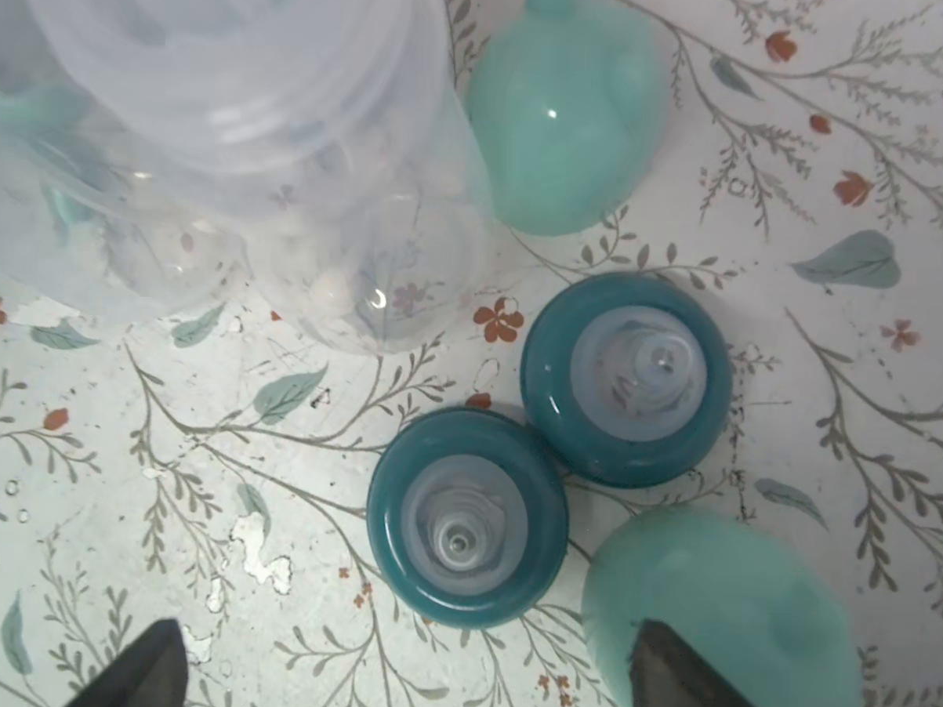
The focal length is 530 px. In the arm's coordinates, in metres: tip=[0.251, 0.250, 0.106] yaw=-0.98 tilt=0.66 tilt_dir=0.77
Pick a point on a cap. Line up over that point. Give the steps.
Cap: at (722, 629)
Spot straight below the gripper: (442, 580)
Offset right in the picture ≈ 0.073 m
Offset up in the picture ≈ -0.007 m
Picture right, in the arm's axes = (cos(yaw), sin(yaw)) = (cos(-0.98), sin(-0.98)) = (0.557, -0.830)
Picture up, in the arm's axes = (-sin(yaw), cos(yaw)) = (0.830, 0.557)
Move = offset right * picture right + offset up * picture up = 0.073 * (0.557, -0.830) + (-0.007) * (0.830, 0.557) = (0.035, -0.064) m
Target = tip + move = (0.251, 0.250) + (0.035, -0.064) = (0.286, 0.186) m
Length of the move = sqrt(0.035^2 + (-0.064)^2) = 0.073 m
Lined up already (within 0.02 m)? 0.073 >= 0.02, so no
